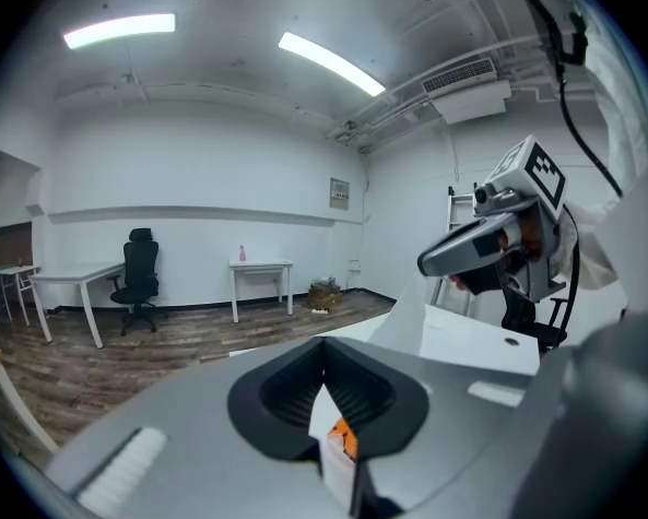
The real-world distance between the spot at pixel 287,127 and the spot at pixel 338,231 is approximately 1.82 metres.
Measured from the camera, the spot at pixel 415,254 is 2.20 metres away.
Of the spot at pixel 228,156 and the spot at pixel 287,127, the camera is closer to the spot at pixel 228,156.
